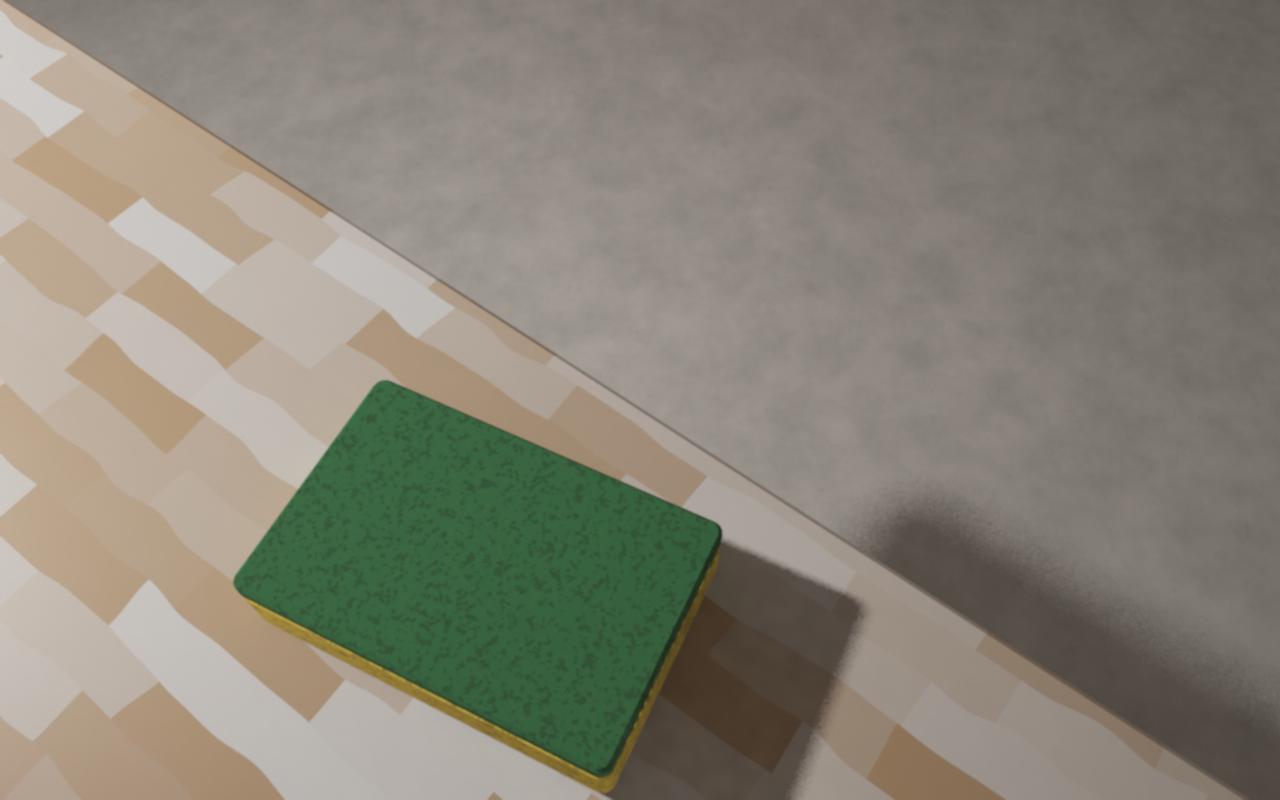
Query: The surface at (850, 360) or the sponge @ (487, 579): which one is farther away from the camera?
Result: the surface at (850, 360)
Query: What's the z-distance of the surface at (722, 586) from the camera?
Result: 28.1 centimeters
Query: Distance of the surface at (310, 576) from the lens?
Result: 25.5 centimeters
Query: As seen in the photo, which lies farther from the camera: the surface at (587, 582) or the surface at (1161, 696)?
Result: the surface at (1161, 696)
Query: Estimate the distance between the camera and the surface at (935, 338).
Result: 120.4 centimeters
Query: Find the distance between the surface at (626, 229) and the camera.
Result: 129.1 centimeters
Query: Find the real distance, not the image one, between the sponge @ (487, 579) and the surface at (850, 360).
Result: 98.0 centimeters
